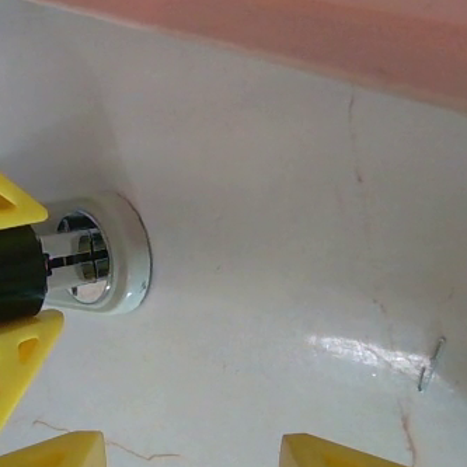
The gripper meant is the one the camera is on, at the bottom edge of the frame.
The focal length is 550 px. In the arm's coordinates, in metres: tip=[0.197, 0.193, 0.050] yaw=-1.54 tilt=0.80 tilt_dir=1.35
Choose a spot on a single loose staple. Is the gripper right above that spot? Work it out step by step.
Single loose staple: at (429, 361)
Going straight down, the gripper lands at: (323, 377)
Offset right in the picture ~ 0.022 m
Offset up in the picture ~ 0.011 m
Picture right, in the arm's axes = (cos(yaw), sin(yaw)) = (cos(-1.54), sin(-1.54)) = (0.031, -1.000)
Picture up, in the arm's axes = (-sin(yaw), cos(yaw)) = (1.000, 0.031)
Move = offset right * picture right + offset up * picture up = 0.022 * (0.031, -1.000) + 0.011 * (1.000, 0.031) = (0.012, -0.022) m
New position = tip + move = (0.197, 0.193) + (0.012, -0.022) = (0.209, 0.171) m
Distance to move = sqrt(0.012**2 + (-0.022)**2) = 0.025 m
Lined up (within 0.02 m)? 0.025 >= 0.02, so no
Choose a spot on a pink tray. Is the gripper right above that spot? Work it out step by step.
Pink tray: at (328, 9)
Going straight down, the gripper lands at: (323, 377)
Offset right in the picture ~ -0.003 m
Offset up in the picture ~ 0.074 m
Picture right, in the arm's axes = (cos(yaw), sin(yaw)) = (cos(-1.54), sin(-1.54)) = (0.031, -1.000)
Picture up, in the arm's axes = (-sin(yaw), cos(yaw)) = (1.000, 0.031)
Move = offset right * picture right + offset up * picture up = -0.003 * (0.031, -1.000) + 0.074 * (1.000, 0.031) = (0.074, 0.005) m
New position = tip + move = (0.197, 0.193) + (0.074, 0.005) = (0.271, 0.198) m
Distance to move = sqrt(0.074**2 + 0.005**2) = 0.074 m
Lined up (within 0.02 m)? 0.074 >= 0.02, so no
